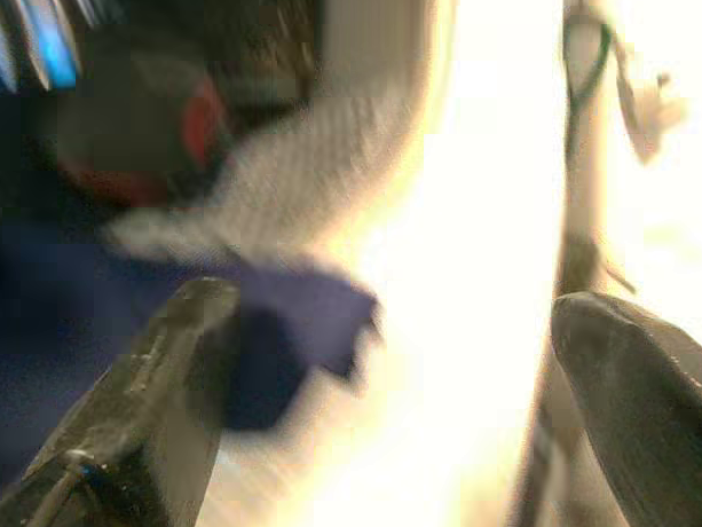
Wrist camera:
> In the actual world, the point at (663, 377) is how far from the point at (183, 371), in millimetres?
68mm.
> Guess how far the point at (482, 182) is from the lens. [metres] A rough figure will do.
0.23m.
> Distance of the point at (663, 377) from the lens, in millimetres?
66mm.
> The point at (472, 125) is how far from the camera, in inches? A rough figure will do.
9in.
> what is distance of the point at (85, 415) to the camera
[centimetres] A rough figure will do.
6cm.
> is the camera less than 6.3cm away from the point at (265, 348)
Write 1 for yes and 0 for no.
0
